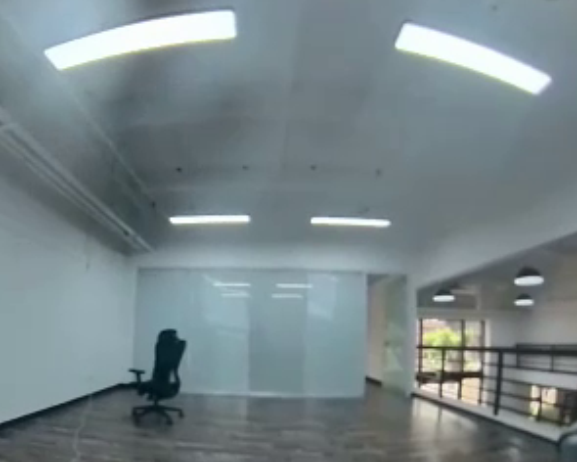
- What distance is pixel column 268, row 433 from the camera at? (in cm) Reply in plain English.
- In this image, the depth of pixel column 268, row 433 is roughly 243.3 centimetres.
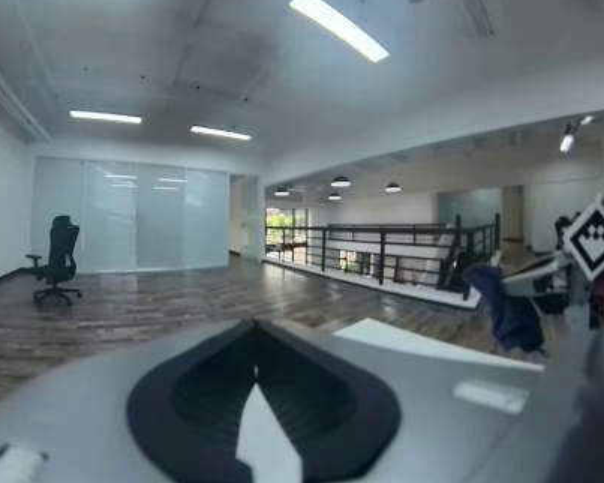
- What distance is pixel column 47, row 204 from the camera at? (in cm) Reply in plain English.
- In this image, the depth of pixel column 47, row 204 is roughly 222.8 centimetres.
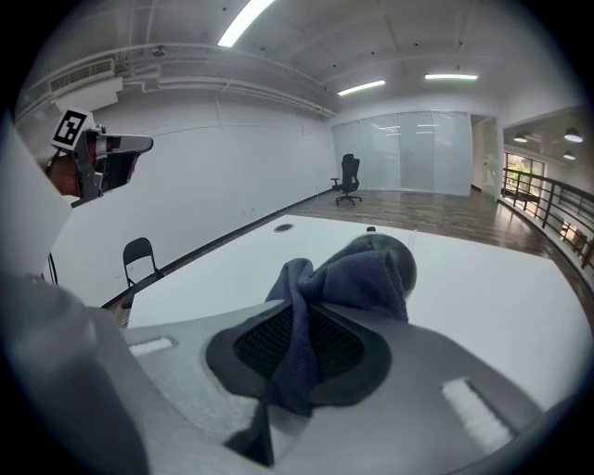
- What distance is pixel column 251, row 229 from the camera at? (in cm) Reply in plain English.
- In this image, the depth of pixel column 251, row 229 is roughly 259.3 centimetres.
